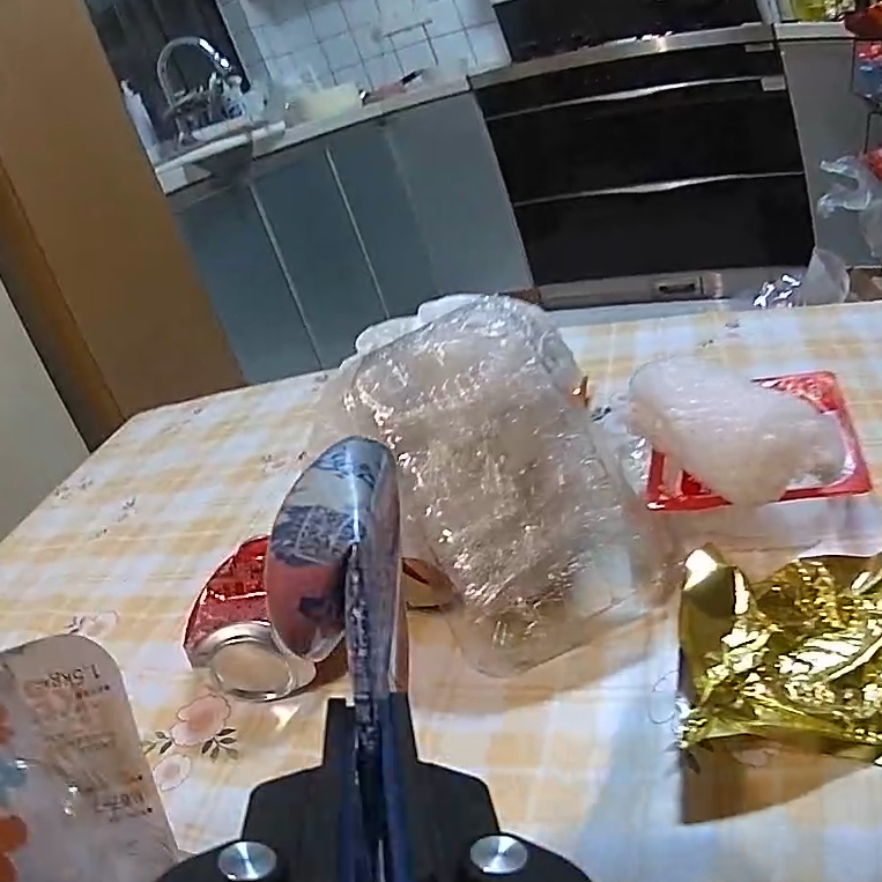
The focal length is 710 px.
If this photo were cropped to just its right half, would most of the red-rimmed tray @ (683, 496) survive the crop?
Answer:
yes
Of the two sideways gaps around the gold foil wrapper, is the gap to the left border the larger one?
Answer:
yes
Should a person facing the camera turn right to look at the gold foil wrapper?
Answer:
no
